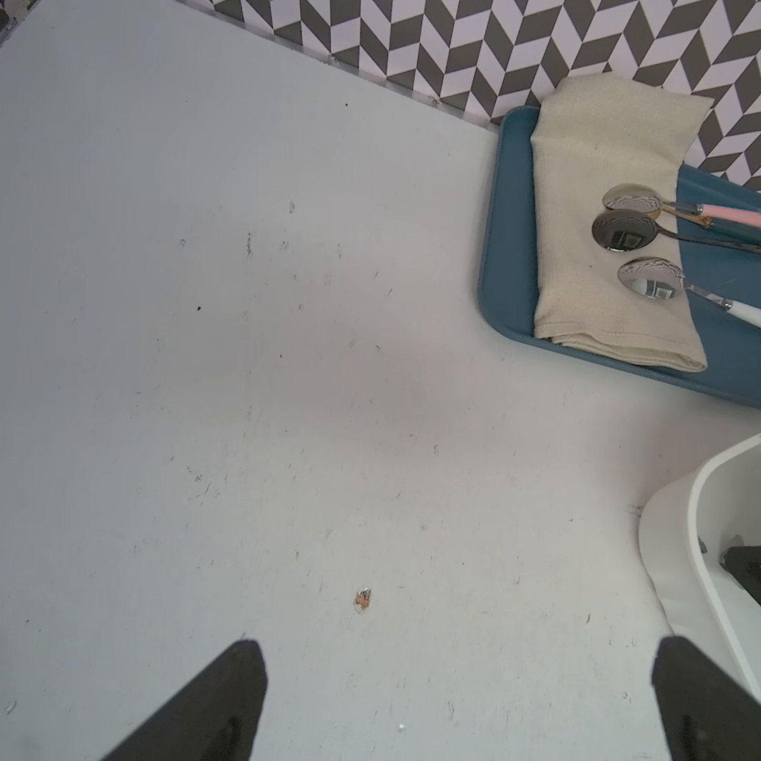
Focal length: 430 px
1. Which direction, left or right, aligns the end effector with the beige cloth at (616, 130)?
right
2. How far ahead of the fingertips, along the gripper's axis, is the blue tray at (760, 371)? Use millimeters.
282
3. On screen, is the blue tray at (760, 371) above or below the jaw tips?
above
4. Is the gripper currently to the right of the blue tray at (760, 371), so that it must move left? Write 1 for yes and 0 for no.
0
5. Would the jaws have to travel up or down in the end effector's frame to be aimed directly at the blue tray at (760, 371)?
down
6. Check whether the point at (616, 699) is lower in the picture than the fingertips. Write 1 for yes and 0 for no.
1
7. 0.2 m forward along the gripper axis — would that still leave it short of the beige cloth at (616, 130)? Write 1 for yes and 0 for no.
1
